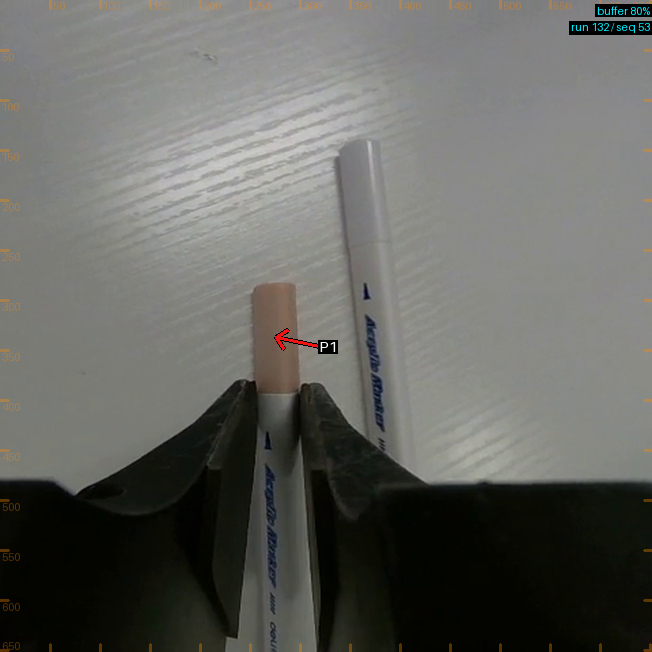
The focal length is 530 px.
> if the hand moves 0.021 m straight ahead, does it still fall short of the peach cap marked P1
No.
